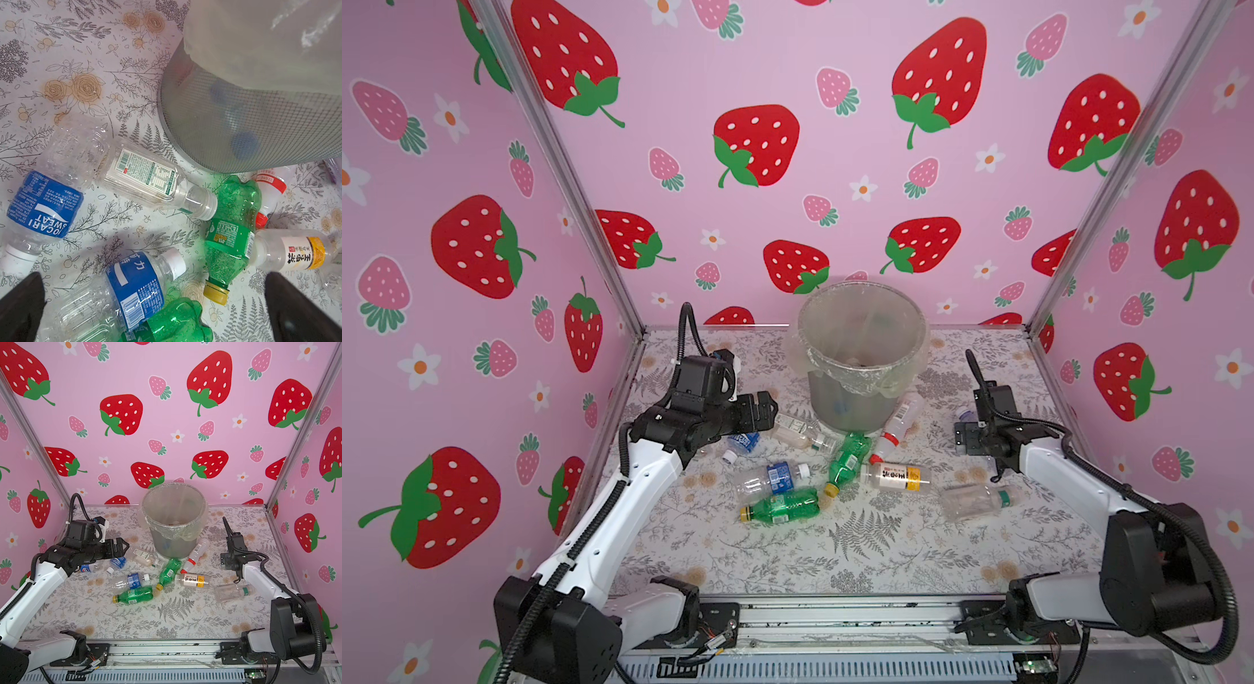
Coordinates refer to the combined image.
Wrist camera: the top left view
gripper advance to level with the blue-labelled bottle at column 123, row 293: 88 millimetres
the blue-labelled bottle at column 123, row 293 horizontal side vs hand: left
